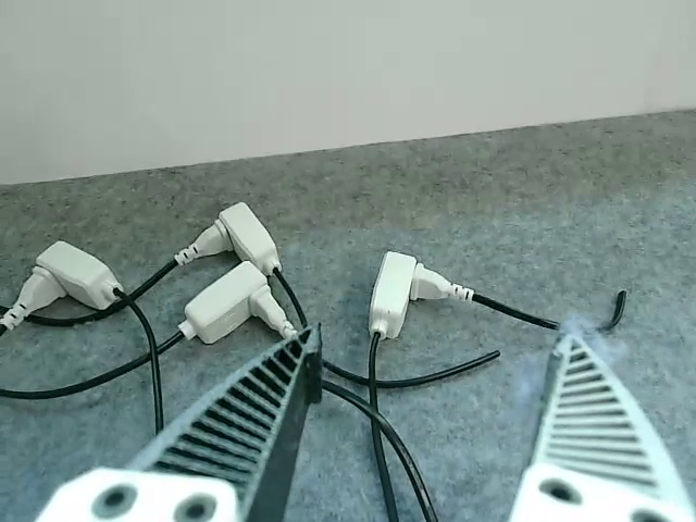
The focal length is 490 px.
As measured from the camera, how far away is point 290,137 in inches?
15.59

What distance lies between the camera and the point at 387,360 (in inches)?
10.38

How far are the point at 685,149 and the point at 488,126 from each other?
0.480 ft

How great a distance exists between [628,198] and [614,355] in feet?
0.419

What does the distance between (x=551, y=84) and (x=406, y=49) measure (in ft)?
0.428

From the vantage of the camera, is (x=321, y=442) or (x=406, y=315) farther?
(x=406, y=315)

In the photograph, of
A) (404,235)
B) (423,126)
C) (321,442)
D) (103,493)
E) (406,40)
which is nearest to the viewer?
(103,493)

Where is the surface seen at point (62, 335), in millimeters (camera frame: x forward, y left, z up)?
(271, 156, -41)

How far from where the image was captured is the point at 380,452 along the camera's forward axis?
22.9cm

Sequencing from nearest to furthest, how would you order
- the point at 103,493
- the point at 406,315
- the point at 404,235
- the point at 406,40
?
the point at 103,493 → the point at 406,315 → the point at 404,235 → the point at 406,40

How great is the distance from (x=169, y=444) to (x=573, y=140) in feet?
1.234

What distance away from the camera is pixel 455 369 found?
0.258 meters

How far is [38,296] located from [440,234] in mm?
241

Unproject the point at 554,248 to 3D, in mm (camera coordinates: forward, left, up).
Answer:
(311, -131, 8)

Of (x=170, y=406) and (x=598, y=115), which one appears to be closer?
(x=170, y=406)

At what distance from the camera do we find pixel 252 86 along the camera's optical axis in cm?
36.9

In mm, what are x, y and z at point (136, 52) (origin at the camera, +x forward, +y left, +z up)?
(338, 144, 143)

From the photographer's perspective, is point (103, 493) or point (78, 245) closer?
point (103, 493)

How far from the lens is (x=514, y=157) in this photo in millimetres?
363

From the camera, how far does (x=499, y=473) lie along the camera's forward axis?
0.754 feet

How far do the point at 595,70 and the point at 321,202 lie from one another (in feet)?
0.842

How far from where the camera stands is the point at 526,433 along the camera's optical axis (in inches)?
9.50

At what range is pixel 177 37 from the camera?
335 millimetres
